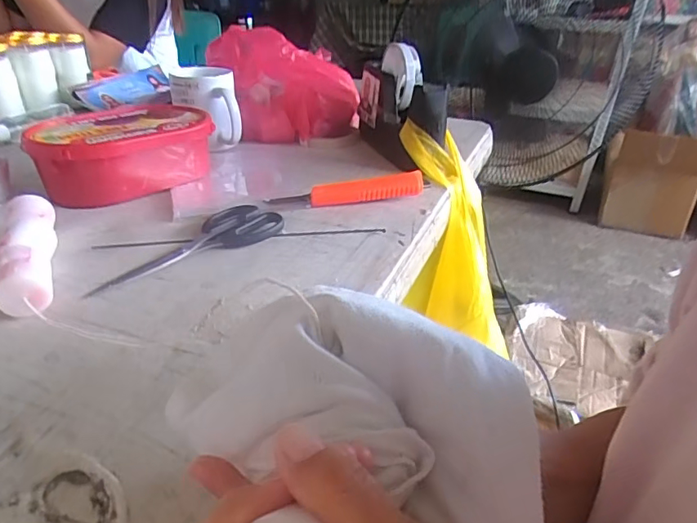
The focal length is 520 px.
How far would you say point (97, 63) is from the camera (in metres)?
1.357

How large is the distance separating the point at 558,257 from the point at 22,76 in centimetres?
183.1

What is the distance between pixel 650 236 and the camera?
2.177 meters

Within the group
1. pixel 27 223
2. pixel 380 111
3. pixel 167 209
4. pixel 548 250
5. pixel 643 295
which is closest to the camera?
pixel 27 223

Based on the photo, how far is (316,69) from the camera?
73.5cm

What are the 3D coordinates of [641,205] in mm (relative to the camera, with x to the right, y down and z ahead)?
(1257, -240, 2217)

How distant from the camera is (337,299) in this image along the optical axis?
236 mm

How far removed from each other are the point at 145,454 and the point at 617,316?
1.785 metres

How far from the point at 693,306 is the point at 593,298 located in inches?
67.25

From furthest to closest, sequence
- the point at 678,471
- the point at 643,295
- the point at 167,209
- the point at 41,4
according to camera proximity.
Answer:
1. the point at 643,295
2. the point at 41,4
3. the point at 167,209
4. the point at 678,471

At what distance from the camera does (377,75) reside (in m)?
0.673

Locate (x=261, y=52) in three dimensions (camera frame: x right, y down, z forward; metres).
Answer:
(-0.123, -0.293, 0.727)

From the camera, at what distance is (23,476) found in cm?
25.9

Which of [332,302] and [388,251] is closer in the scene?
[332,302]

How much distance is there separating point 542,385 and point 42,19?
4.709 feet

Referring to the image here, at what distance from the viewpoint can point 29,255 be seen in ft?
1.219

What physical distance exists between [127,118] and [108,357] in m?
0.367

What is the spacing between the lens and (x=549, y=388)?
40.81 inches

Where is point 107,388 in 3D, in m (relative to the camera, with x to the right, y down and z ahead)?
(-0.143, 0.075, 0.306)

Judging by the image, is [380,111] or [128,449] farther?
[380,111]

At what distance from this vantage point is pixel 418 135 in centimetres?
60.8

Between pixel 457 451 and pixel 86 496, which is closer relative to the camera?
pixel 457 451

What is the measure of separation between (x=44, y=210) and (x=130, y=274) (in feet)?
0.385
